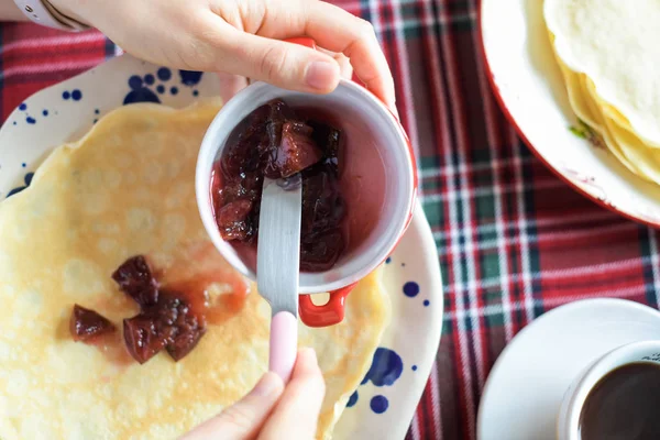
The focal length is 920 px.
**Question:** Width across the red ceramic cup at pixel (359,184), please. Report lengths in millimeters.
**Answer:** 92mm

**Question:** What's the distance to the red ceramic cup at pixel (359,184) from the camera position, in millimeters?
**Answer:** 357mm

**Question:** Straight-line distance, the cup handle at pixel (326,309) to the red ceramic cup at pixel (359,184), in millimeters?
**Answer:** 50mm

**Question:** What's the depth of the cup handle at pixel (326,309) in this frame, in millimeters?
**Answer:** 352mm

